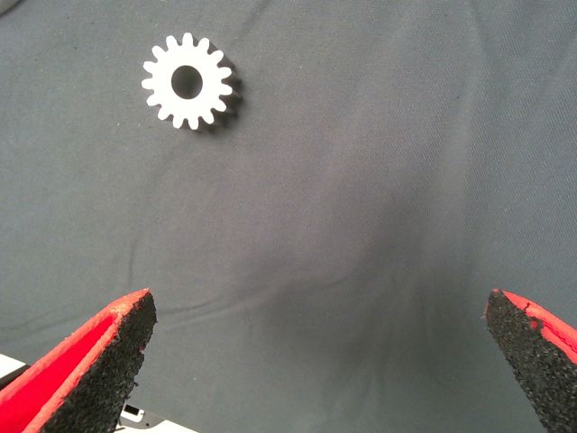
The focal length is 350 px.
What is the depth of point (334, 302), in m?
0.20
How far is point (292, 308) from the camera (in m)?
0.20
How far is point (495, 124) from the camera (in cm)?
17.8
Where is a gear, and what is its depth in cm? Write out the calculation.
Pixel: (187, 85)
Endpoints: (165, 50), (214, 117)
Apparent size = sqrt((214 - 165)**2 + (117 - 50)**2) = 83 px
True size ~ 3.6 cm
Depth = focal length * true size / apparent size = 350 * 3.6 / 83 = 15.2 cm
